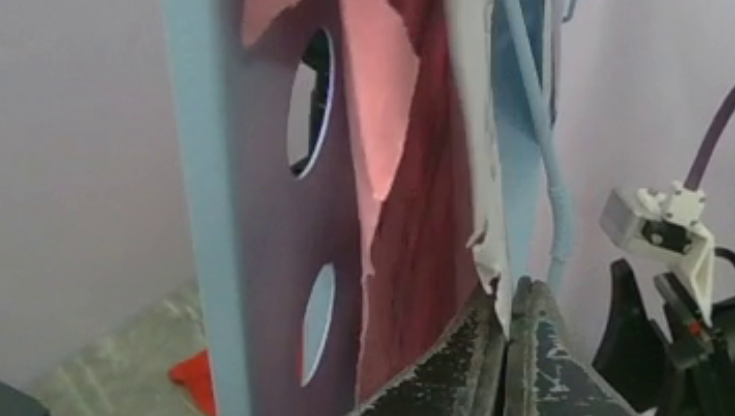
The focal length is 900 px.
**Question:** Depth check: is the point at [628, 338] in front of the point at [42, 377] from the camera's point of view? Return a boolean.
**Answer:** True

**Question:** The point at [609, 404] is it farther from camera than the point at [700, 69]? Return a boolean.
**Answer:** False

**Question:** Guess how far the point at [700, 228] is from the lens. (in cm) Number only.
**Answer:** 45.7

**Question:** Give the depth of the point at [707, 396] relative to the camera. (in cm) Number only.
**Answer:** 44.0

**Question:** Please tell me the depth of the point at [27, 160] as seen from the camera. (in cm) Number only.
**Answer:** 73.4

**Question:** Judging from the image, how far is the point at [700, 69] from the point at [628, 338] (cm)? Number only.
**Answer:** 29.7

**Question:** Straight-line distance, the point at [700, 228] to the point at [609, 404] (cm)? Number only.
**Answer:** 39.9

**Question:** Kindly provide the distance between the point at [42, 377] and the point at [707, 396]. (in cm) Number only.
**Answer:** 60.1

